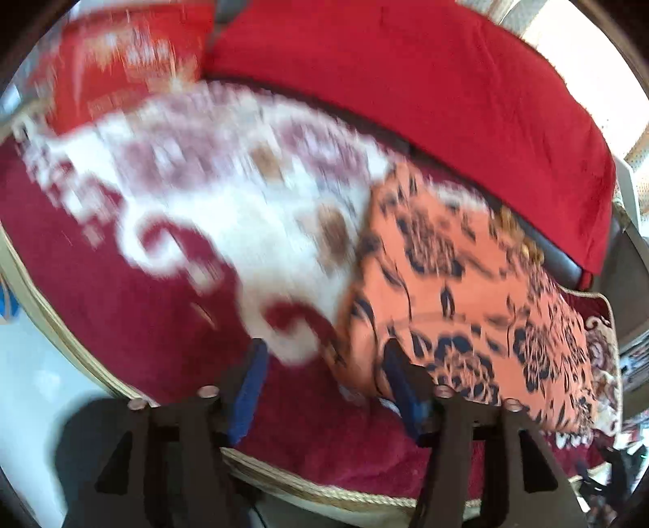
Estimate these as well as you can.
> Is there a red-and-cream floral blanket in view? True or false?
True.
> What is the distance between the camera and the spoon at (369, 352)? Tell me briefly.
There isn't a spoon in this view.
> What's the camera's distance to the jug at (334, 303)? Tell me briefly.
I can't tell, because I don't see any jug.
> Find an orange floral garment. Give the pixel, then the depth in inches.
(458, 293), 7.7 inches
